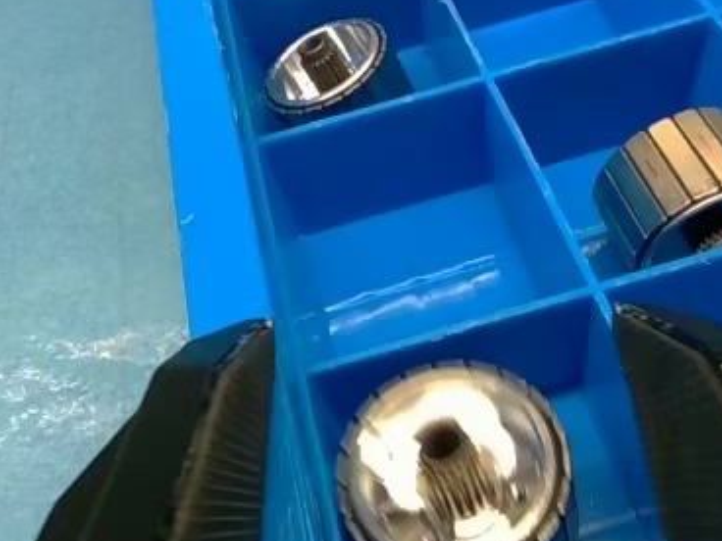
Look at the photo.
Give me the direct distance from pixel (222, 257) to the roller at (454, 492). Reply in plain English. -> approx 0.048 meters
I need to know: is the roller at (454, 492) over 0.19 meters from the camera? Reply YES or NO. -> NO
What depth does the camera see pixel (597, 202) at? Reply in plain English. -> 0.154 meters, roughly.
